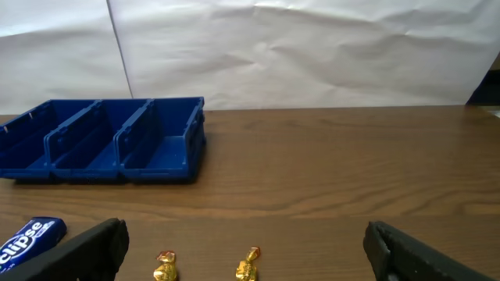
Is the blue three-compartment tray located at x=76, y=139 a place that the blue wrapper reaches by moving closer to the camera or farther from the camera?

farther

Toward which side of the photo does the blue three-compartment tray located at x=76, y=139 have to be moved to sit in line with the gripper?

right

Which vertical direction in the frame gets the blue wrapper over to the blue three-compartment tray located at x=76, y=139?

up

